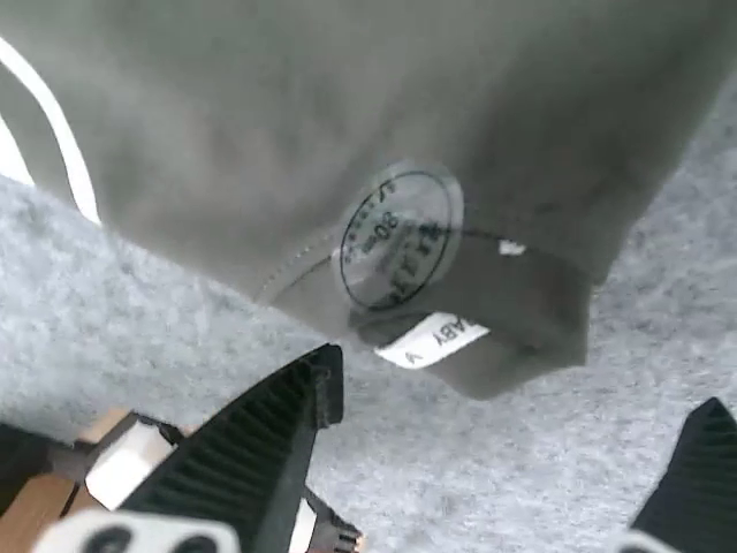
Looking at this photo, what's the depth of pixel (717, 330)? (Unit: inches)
5.6 in.
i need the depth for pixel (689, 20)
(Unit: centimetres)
9.3 cm.
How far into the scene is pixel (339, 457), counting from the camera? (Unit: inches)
8.6 in.
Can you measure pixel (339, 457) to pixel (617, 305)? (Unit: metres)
0.131 m.
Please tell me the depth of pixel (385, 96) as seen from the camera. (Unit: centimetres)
10.7 cm.
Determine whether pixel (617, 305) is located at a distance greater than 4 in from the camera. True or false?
True.
